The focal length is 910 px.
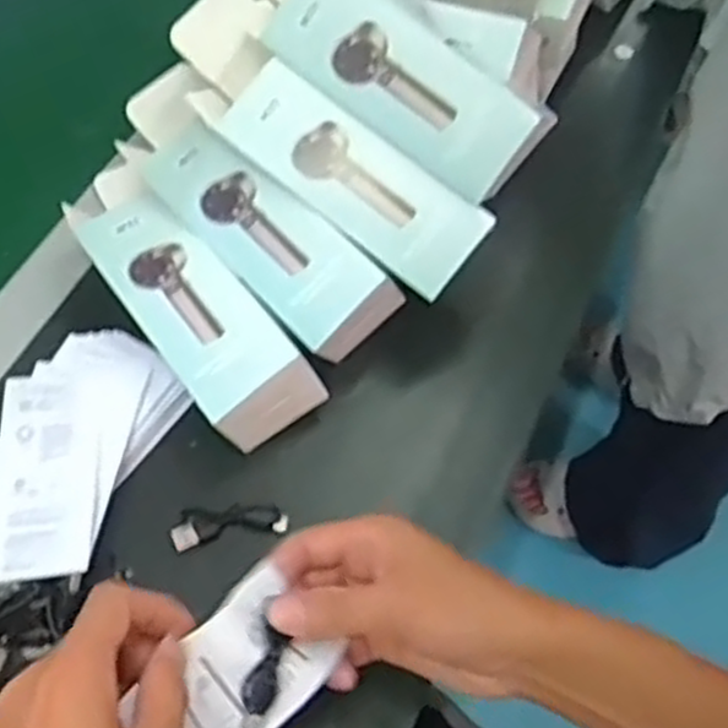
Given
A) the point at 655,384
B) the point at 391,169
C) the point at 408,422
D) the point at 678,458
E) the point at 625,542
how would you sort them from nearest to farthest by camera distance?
1. the point at 391,169
2. the point at 408,422
3. the point at 655,384
4. the point at 678,458
5. the point at 625,542

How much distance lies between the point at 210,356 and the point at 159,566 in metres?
0.118

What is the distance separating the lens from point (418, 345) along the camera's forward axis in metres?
0.616

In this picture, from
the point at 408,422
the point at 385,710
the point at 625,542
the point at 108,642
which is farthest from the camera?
the point at 625,542

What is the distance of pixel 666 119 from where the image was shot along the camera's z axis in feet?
2.271

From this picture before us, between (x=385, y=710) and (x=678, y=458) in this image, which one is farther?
(x=678, y=458)

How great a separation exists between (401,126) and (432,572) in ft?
0.849

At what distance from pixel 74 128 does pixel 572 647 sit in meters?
0.607

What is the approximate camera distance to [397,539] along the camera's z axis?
1.330ft

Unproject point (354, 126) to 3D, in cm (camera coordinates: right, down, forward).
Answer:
(-0.5, -13.7, 52.3)

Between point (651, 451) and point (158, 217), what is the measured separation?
31.48 inches

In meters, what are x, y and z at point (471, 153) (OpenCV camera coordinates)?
(0.061, -0.119, 0.514)

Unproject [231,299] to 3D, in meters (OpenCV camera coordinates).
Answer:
(-0.075, -0.036, 0.514)

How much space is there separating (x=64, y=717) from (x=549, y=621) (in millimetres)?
200

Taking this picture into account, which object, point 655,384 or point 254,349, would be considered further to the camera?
point 655,384

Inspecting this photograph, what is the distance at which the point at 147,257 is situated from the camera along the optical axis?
1.754 feet

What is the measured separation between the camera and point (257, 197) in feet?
1.762

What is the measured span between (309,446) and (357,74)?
0.222m

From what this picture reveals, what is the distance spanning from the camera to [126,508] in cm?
49.7

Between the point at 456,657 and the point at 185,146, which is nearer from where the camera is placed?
the point at 456,657

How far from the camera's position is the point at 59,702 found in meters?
0.319

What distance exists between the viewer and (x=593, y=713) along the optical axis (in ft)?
1.303

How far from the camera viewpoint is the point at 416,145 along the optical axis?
1.703 ft
